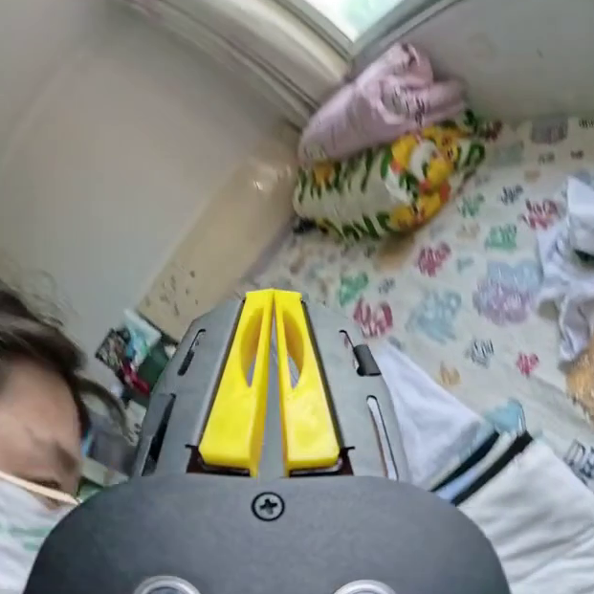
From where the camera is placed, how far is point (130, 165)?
5.768ft

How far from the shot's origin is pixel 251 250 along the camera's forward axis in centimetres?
226.0

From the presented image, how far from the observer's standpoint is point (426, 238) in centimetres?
96.3

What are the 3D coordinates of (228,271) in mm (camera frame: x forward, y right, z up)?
(2304, -605, 229)

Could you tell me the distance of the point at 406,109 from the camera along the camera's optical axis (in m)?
0.846

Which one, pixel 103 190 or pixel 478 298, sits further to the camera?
pixel 103 190

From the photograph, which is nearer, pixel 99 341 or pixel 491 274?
pixel 491 274

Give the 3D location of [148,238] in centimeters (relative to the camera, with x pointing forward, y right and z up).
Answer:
(206.0, -126.8, 50.8)

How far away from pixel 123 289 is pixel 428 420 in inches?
99.37

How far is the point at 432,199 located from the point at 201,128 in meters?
1.805

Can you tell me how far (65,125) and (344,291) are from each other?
2.495 m

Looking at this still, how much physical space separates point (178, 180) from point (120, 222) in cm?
62.7

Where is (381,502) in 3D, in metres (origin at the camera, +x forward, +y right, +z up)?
(0.045, 0.019, -0.043)

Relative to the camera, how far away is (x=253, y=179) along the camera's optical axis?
203.9 cm

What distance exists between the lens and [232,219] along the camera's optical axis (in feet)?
7.021

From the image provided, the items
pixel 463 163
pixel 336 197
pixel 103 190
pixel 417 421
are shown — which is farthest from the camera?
pixel 103 190

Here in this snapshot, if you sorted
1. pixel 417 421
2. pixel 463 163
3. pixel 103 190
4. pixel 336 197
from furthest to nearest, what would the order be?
pixel 103 190
pixel 336 197
pixel 463 163
pixel 417 421

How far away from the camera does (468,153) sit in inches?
35.52

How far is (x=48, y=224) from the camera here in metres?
1.693

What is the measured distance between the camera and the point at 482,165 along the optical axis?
904 mm

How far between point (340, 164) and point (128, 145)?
1696 millimetres

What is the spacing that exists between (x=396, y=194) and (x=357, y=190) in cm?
22.2
